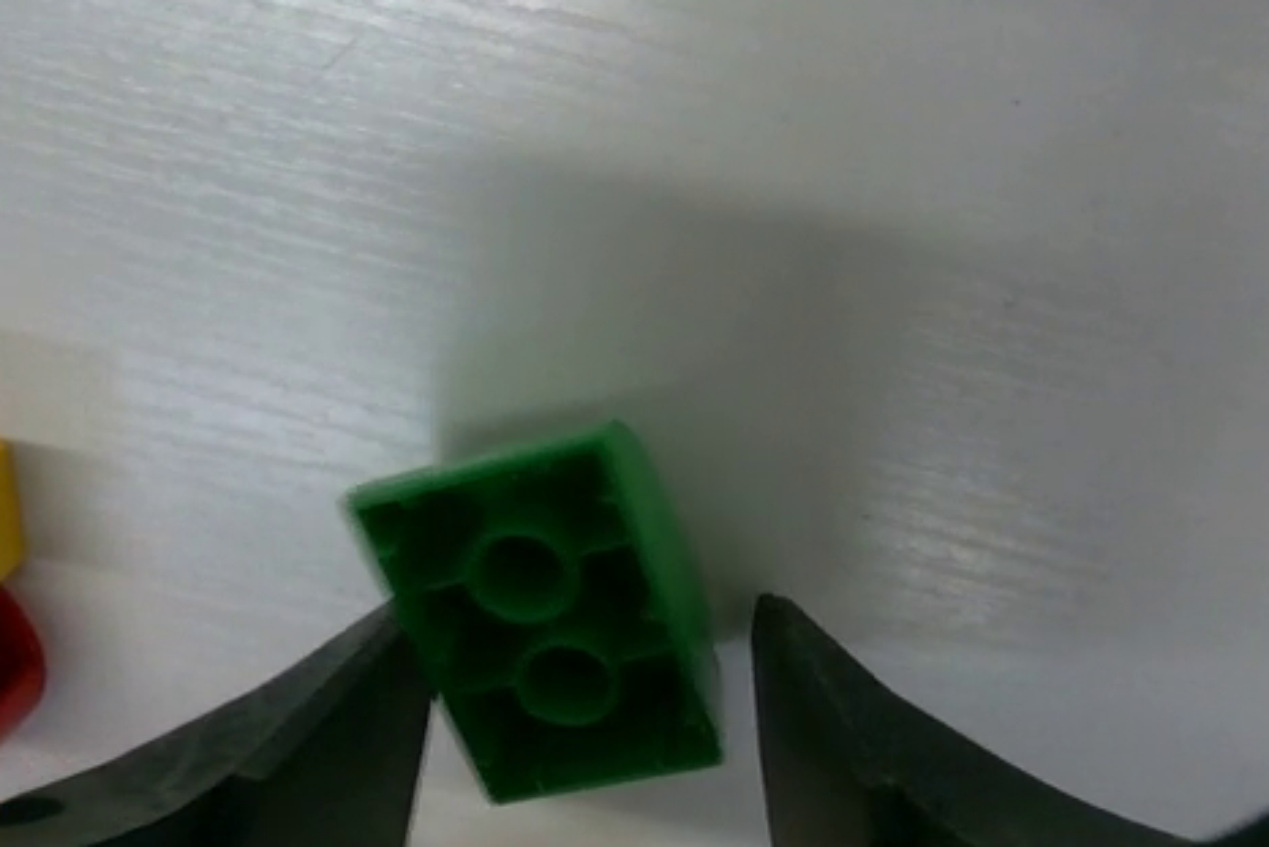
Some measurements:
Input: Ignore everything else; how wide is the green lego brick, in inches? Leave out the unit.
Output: 1.5
